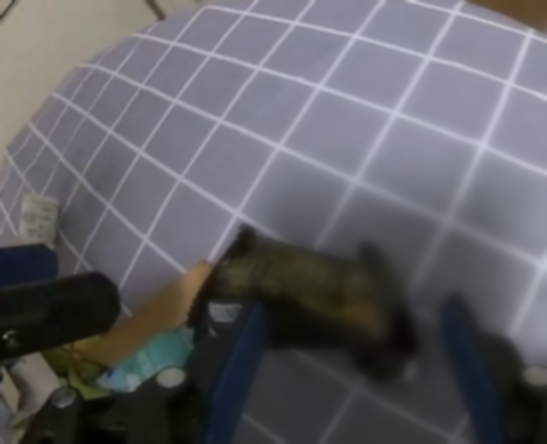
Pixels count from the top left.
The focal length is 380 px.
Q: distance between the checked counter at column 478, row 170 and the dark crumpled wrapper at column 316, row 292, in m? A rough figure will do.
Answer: Taking depth into account, the checked counter at column 478, row 170 and the dark crumpled wrapper at column 316, row 292 are 0.07 m apart.
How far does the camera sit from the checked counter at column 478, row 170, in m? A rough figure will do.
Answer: The z-distance from the camera to the checked counter at column 478, row 170 is 0.13 m.
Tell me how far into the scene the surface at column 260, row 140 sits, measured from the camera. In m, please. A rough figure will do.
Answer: The surface at column 260, row 140 lies at roughly 0.17 m from the camera.
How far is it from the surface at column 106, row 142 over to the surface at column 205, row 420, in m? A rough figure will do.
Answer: The surface at column 205, row 420 lies at a distance from the surface at column 106, row 142 of about 0.19 m.
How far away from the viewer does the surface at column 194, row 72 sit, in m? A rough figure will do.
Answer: The camera is separated from the surface at column 194, row 72 by 0.20 m.
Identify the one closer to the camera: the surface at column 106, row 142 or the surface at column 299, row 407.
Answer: From the camera's viewpoint, the closer of the surface at column 106, row 142 and the surface at column 299, row 407 is the surface at column 299, row 407.
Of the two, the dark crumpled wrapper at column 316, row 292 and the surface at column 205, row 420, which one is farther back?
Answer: Comparing the surface at column 205, row 420 and the dark crumpled wrapper at column 316, row 292, the more distant object is the dark crumpled wrapper at column 316, row 292.
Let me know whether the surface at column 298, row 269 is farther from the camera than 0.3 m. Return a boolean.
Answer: false
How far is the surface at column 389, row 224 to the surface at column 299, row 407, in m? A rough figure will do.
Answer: The distance from the surface at column 389, row 224 to the surface at column 299, row 407 is 0.07 m.
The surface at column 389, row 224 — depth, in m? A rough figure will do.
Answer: Seen from the camera, the surface at column 389, row 224 lies at a depth of 0.13 m.
